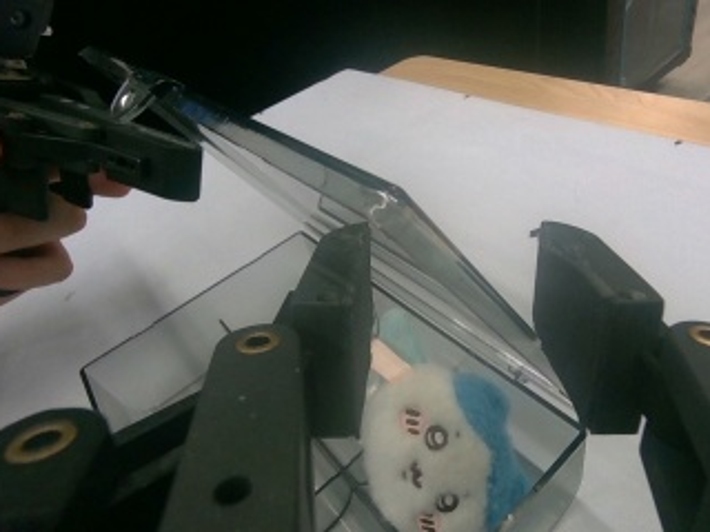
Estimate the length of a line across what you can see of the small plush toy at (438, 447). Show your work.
True size ≈ 5.1 cm
Edges: (362, 447), (513, 447)
Size in pixels = 513 - 362 = 151 px
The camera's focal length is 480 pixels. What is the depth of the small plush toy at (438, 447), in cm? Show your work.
Depth = focal length * true size / size in pixels = 480 * 5.1 / 151 = 16.2 cm
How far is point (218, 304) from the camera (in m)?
0.246
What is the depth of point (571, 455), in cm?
14.5
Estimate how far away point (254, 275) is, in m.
0.252
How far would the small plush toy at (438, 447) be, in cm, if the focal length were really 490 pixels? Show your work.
Depth = focal length * true size / size in pixels = 490 * 5.1 / 151 = 16.5 cm
